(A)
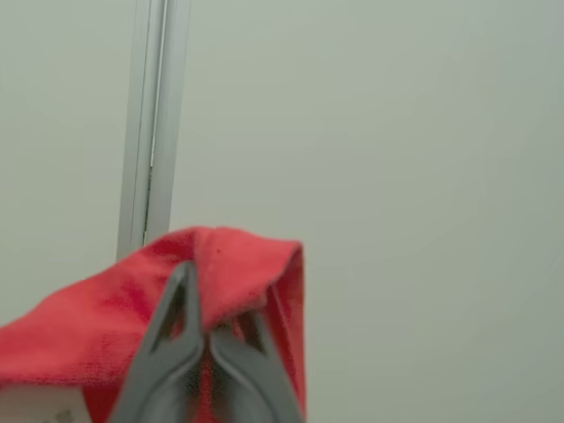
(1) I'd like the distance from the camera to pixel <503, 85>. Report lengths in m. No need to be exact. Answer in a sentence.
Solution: Relative to the camera, pixel <503, 85> sits at a depth of 0.69 meters.
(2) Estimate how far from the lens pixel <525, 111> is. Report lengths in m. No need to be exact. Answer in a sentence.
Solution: Seen from the camera, pixel <525, 111> lies at a depth of 0.70 meters.
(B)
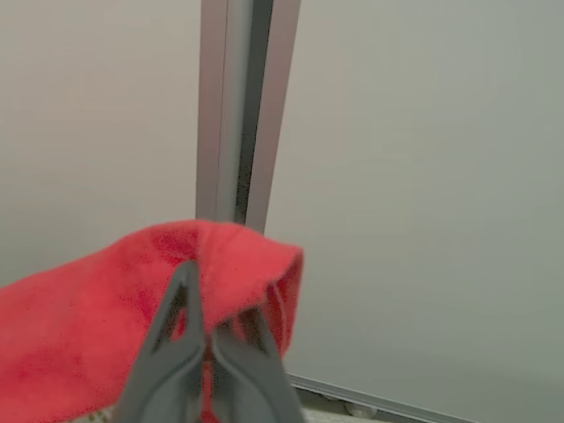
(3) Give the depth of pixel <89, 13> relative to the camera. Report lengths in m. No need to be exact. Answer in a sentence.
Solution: From the viewpoint of this photo, pixel <89, 13> is 0.37 meters away.
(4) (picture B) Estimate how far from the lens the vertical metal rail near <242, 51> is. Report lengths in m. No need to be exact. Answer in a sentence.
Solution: The range from the camera to the vertical metal rail near <242, 51> is 0.39 meters.
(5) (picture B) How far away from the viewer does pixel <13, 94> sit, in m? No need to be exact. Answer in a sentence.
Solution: Pixel <13, 94> is at a depth of 0.40 meters.
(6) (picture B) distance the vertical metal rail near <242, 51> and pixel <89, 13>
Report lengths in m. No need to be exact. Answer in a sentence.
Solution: The vertical metal rail near <242, 51> and pixel <89, 13> are 0.12 meters apart.
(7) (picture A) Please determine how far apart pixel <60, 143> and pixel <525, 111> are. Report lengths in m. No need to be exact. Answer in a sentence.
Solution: The actual distance between pixel <60, 143> and pixel <525, 111> is close to 0.62 meters.
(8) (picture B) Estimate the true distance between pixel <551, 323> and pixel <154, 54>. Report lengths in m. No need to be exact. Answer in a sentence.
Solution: Pixel <551, 323> and pixel <154, 54> are 0.42 meters apart.
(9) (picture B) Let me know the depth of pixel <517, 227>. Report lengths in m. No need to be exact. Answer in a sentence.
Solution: The depth of pixel <517, 227> is 0.44 meters.
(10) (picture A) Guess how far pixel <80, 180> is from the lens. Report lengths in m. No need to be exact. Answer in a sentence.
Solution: Pixel <80, 180> sits 0.68 meters from the camera.
